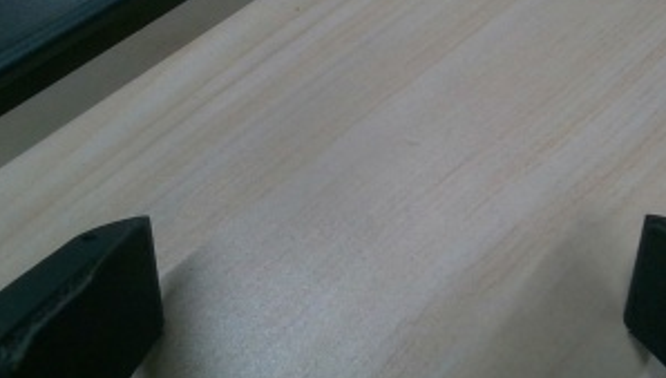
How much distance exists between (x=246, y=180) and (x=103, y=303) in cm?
5.4

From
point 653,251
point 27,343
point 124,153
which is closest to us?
point 27,343

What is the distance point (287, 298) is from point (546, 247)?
60 mm

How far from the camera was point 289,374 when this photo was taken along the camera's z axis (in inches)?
3.91

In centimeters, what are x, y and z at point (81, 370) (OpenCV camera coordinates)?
(-3.5, 2.5, 6.7)

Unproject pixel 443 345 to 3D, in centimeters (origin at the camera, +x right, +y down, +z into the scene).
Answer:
(2.3, 3.3, 10.1)

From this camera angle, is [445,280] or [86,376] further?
[445,280]

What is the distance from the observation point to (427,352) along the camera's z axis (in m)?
0.100

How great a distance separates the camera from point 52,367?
0.062 meters

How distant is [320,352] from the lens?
0.332 feet

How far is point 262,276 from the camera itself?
0.359 ft

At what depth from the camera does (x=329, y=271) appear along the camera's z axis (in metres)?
0.109

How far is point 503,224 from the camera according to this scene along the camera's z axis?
4.44 inches

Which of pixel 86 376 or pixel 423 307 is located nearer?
pixel 86 376

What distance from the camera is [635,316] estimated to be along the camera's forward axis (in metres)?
0.086

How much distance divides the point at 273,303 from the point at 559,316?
6.2 centimetres

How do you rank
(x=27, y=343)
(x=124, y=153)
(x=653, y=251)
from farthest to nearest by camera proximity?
(x=124, y=153) → (x=653, y=251) → (x=27, y=343)

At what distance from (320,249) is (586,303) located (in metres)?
0.060

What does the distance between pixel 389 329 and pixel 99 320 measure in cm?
5.7

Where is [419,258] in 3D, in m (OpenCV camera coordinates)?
(0.020, 0.016, 0.110)

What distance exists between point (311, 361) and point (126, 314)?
0.040m

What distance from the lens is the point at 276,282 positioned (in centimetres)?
10.8

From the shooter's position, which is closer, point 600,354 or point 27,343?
point 27,343
